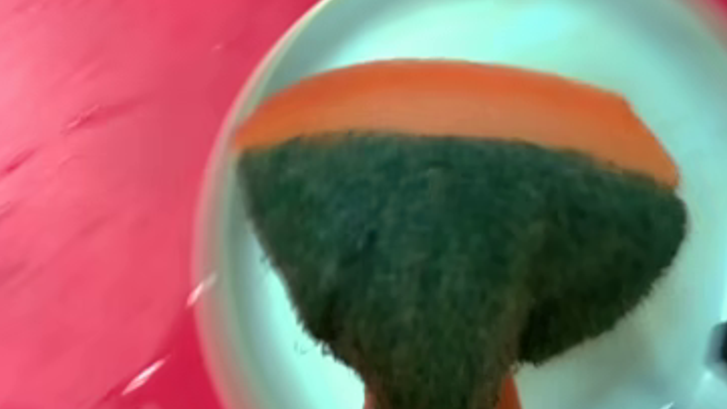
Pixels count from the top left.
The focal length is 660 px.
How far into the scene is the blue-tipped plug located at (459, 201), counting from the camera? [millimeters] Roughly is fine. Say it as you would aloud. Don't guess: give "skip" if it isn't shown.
skip
If I'm looking through this camera, how far away is the point at (667, 365)? [millimeters] Roughly is fine. Say it as you would aloud.
two hundred eight millimetres
What's the distance to the point at (500, 59) from the camera position? [millimeters] Roughly is fine. Say it as you would aloud.
two hundred six millimetres
Give the pixel coordinates of the plate. Don't guess: give "skip" if it isn't shown.
(711, 109)
